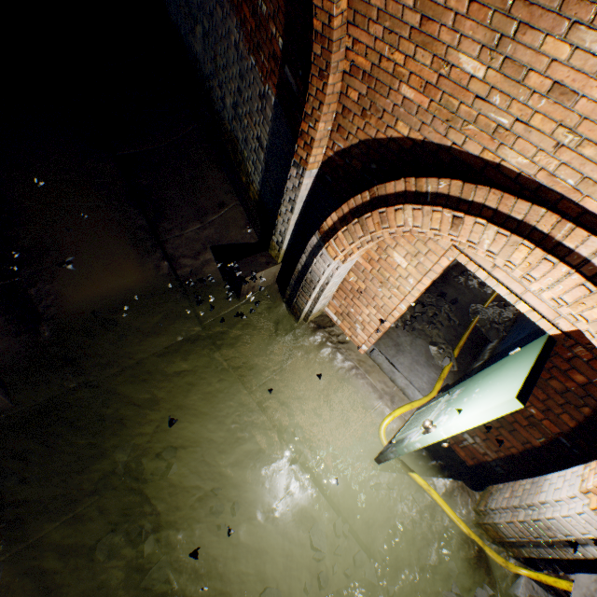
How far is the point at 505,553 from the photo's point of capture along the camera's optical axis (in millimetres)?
3475

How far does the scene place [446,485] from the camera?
148 inches

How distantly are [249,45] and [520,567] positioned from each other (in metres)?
6.93

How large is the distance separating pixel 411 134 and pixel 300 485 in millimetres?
3997

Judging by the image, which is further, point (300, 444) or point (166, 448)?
point (300, 444)

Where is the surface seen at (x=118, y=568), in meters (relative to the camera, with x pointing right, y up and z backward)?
(-1.64, -2.46, -2.72)

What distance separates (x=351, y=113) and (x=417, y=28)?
0.98 m

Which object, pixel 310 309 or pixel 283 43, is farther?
pixel 310 309

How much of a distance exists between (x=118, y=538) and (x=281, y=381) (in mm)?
2319

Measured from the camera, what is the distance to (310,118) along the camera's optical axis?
3137mm

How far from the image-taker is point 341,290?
4391mm

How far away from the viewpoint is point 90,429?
331 cm

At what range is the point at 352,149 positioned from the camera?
3156mm

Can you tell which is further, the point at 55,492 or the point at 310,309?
the point at 310,309

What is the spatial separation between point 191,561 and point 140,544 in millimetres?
550

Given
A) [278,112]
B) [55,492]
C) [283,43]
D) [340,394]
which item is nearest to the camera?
[55,492]

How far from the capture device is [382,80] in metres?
2.51

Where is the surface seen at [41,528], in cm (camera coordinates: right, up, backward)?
(-233, -208, -270)

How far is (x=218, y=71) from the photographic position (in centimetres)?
427

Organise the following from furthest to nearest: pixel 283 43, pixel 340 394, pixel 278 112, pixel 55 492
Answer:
pixel 340 394
pixel 278 112
pixel 283 43
pixel 55 492

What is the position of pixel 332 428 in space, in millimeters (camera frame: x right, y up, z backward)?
(461, -1762, -4043)

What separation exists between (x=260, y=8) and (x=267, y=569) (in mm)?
6054

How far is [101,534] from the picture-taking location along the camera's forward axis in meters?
2.83
